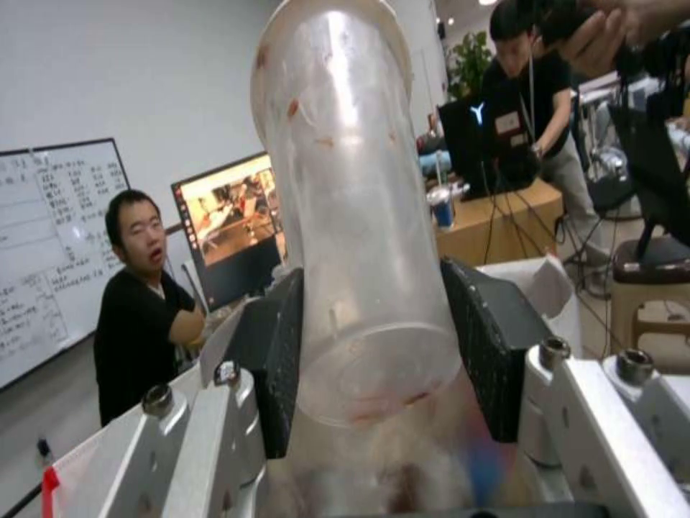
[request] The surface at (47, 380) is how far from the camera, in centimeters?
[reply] 206.3
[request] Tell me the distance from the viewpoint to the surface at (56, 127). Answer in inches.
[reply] 87.1
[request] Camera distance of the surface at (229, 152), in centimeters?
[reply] 359.4
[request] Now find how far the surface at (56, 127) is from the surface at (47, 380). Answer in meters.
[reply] 1.186
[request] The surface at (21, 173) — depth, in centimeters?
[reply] 190.8
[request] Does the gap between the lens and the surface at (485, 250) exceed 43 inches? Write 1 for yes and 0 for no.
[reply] 1
